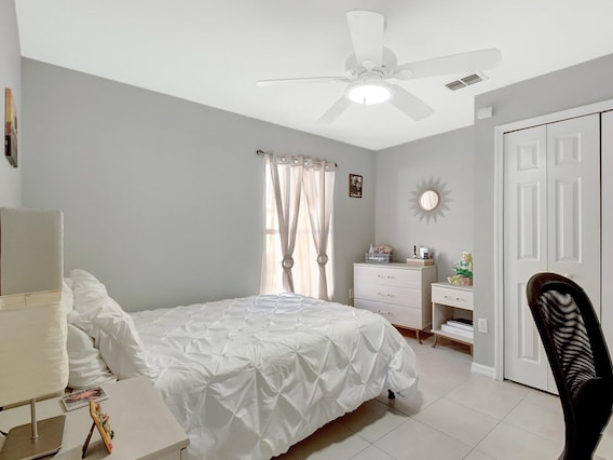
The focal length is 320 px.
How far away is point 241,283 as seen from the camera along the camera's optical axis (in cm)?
338

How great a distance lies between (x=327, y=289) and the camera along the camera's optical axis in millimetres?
4082

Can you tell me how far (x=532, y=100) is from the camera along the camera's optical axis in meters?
2.49

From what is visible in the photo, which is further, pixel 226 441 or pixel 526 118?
pixel 526 118

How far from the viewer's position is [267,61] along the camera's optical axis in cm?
229

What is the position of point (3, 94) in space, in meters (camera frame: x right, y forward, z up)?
(-1.28, 1.41, 0.58)

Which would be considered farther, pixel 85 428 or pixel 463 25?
pixel 463 25

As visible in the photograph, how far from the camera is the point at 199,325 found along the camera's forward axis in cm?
221

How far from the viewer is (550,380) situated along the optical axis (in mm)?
2374

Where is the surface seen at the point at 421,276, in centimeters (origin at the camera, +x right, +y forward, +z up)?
(132, 360, -54)

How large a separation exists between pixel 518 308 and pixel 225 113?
3238 mm

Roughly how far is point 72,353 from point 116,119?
6.84 feet

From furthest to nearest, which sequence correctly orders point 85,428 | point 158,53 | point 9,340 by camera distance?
point 158,53 → point 85,428 → point 9,340

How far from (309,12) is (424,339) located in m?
3.53

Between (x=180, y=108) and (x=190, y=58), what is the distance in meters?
0.78

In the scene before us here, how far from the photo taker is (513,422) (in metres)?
2.07

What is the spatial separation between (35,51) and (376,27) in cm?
231

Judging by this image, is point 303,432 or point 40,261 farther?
point 303,432

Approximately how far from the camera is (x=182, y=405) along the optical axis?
4.69ft

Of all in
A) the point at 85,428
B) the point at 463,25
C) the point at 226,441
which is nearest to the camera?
the point at 85,428

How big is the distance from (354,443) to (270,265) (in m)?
2.04

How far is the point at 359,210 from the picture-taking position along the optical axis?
4536 mm

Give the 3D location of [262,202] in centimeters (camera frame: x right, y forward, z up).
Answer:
(-48, 353, 30)
